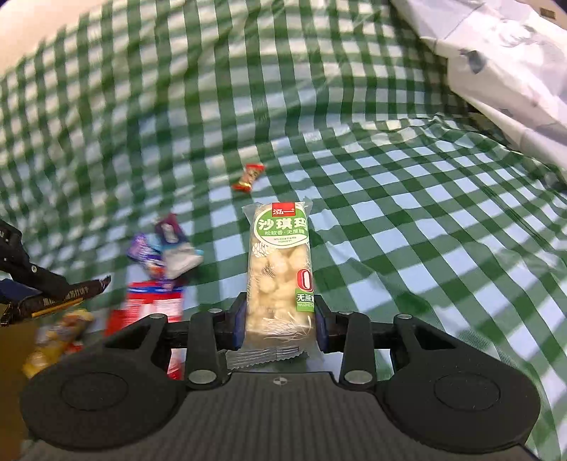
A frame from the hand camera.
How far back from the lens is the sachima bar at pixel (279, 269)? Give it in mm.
143 mm
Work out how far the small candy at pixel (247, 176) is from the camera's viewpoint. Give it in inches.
16 in
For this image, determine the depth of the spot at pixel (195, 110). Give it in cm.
42 cm
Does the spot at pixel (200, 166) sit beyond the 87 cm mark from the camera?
no
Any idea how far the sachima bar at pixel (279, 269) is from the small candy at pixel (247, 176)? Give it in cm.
29 cm
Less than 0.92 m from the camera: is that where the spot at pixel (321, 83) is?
yes
